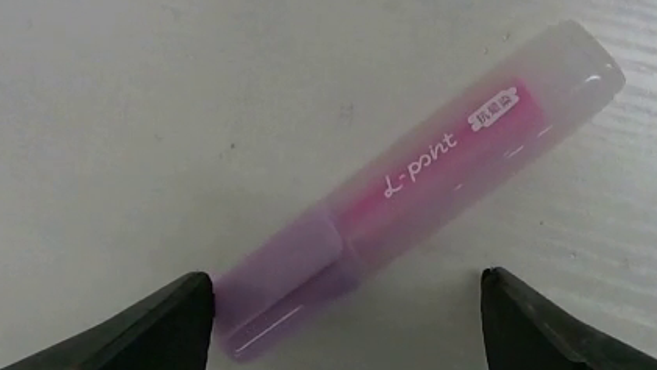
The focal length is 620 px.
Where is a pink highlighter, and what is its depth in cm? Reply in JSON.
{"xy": [561, 78], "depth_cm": 15.0}
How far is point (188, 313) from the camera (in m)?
0.128
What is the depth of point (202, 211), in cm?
17.0
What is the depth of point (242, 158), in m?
0.167
